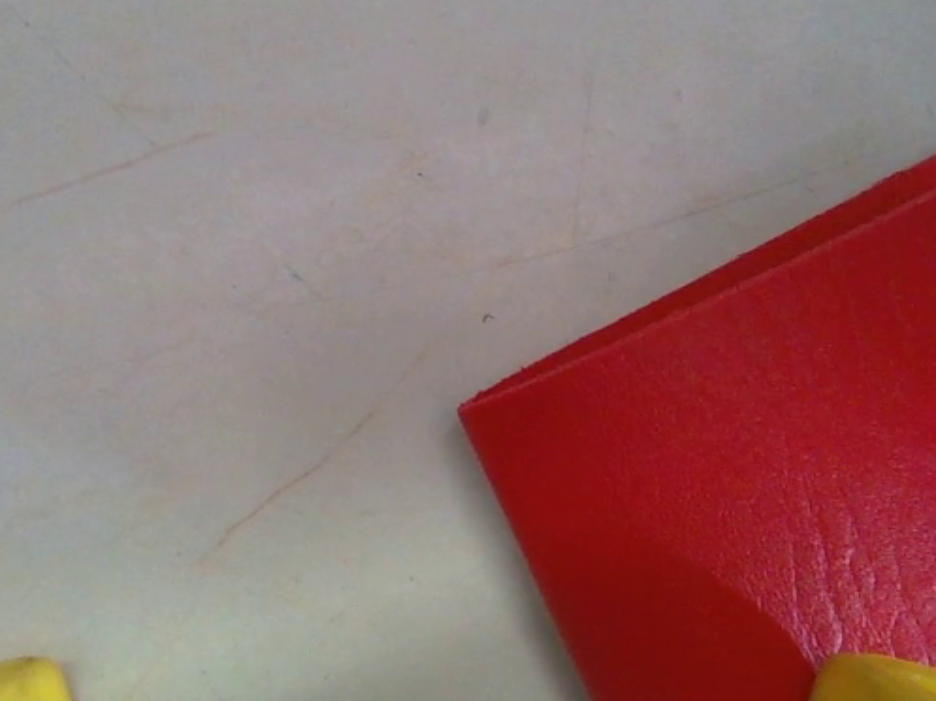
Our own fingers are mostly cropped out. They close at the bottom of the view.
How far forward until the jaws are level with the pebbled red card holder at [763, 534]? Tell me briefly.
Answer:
0.010 m from the fingertips.
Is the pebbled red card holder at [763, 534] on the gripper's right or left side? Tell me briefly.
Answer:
The answer is right.
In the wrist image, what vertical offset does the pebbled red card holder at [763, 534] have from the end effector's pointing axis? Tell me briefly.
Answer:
Nudge it 0.018 m up.
